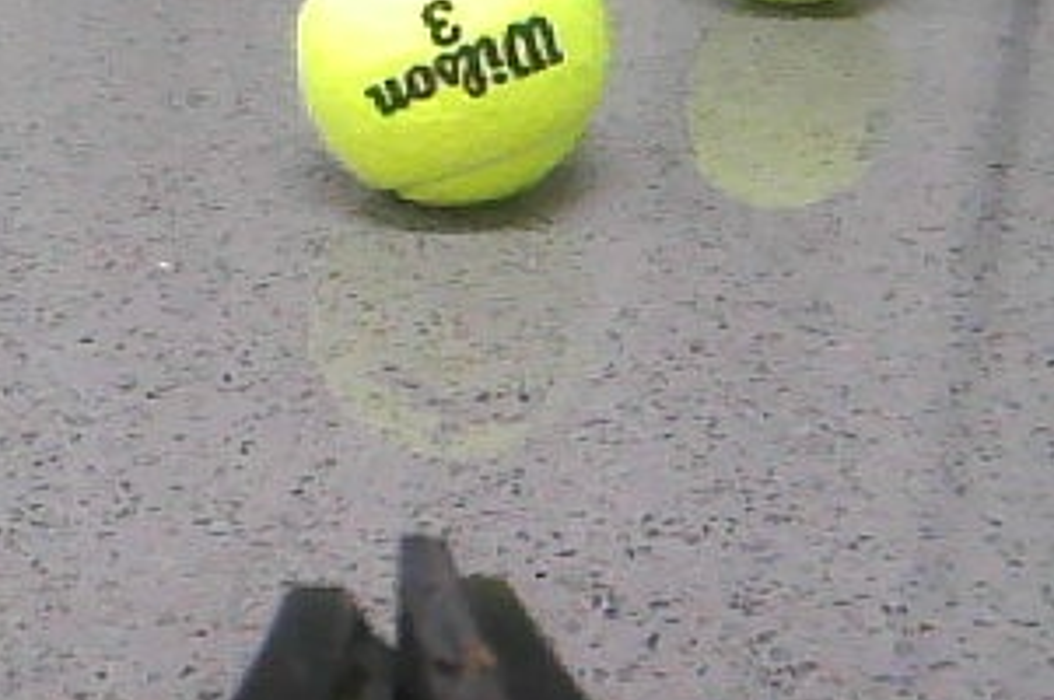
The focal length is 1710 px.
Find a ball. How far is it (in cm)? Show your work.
Position in the image: (453, 50)
Edge pixels: (295, 47), (611, 47)
Size in the image = 611 - 295 = 316 px
True size ≈ 7.0 cm
Depth = focal length * true size / size in the image = 1710 * 7.0 / 316 = 37.9 cm
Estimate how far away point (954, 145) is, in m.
0.42
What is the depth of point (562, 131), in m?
0.38
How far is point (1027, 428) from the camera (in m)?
0.30
